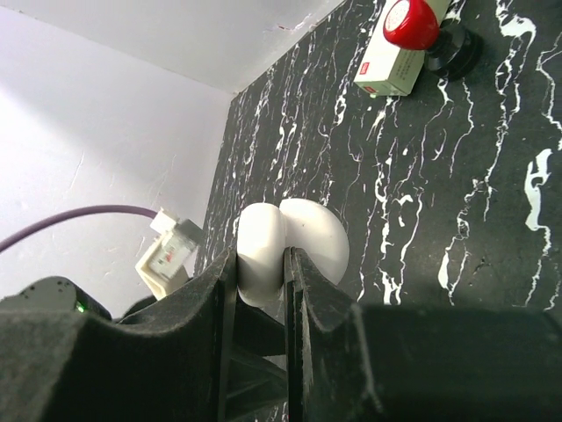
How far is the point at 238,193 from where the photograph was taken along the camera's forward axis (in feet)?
2.41

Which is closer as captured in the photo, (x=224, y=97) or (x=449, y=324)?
(x=449, y=324)

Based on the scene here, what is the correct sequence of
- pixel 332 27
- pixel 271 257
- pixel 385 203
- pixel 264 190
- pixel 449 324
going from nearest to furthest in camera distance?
pixel 449 324 < pixel 271 257 < pixel 385 203 < pixel 332 27 < pixel 264 190

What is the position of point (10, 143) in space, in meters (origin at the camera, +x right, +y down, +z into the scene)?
(-0.608, -0.158, 0.767)

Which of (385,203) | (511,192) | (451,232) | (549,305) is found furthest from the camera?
(385,203)

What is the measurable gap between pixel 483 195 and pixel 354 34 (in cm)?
31.1

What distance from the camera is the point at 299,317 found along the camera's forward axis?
9.4 centimetres

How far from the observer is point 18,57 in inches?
30.35

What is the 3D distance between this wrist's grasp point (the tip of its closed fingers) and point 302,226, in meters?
0.02

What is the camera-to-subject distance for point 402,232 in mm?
307

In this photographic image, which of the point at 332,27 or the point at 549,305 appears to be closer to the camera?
the point at 549,305

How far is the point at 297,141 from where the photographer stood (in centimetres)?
53.7

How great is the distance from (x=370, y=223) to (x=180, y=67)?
749mm

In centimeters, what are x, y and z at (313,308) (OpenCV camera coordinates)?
(0.7, 2.2, 8.0)

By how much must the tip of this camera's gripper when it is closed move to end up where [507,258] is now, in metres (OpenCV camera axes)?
(0.155, 0.012, 0.073)

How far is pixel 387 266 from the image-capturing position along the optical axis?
314 mm

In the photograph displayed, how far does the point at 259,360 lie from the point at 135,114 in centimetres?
79.2

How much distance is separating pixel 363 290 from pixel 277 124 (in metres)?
0.39

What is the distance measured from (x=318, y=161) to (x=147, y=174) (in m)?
0.59

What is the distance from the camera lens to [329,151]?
446 millimetres

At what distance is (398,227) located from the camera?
31.4cm

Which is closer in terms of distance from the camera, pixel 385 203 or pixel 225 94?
pixel 385 203

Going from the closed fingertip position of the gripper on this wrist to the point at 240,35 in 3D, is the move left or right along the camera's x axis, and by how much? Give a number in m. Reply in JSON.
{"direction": "left", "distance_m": 0.076}

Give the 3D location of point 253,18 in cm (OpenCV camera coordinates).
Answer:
(-5.2, -36.0, 63.2)

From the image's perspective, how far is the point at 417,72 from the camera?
32.3 cm

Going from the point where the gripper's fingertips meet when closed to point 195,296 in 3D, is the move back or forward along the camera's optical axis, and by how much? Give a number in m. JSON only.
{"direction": "back", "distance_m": 0.060}

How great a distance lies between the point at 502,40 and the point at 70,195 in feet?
2.89
